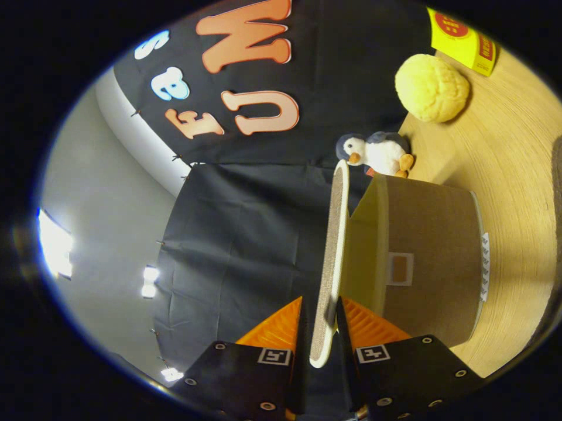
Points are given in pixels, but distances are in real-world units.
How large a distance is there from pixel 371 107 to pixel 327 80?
201 millimetres

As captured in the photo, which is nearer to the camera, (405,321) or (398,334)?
(398,334)

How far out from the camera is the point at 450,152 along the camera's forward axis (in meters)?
0.245

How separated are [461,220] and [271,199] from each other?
38.28 inches

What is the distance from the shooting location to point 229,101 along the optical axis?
0.669 m

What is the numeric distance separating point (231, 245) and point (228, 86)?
0.888m

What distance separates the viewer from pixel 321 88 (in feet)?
1.722

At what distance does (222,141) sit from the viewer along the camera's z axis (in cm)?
101.5

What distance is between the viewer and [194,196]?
51.01 inches

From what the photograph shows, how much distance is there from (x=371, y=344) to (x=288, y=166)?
43.15 inches

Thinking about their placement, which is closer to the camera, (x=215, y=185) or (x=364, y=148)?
(x=364, y=148)

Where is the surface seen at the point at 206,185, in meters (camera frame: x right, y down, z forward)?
(-0.541, -0.204, 1.301)

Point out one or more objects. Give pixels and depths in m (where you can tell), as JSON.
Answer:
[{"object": "small plush penguin", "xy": [376, 153], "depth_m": 0.446}, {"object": "light wooden bench", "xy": [516, 175]}, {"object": "brown fabric storage box", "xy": [428, 257], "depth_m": 0.152}, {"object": "yellow fuzzy ball", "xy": [431, 88]}]

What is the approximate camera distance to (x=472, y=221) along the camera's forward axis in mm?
159

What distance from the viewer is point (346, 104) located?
0.576 meters

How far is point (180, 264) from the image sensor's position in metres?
1.046

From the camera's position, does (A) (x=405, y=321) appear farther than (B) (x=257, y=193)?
No

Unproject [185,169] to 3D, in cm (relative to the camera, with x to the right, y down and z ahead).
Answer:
(-95.9, -45.7, 170.7)
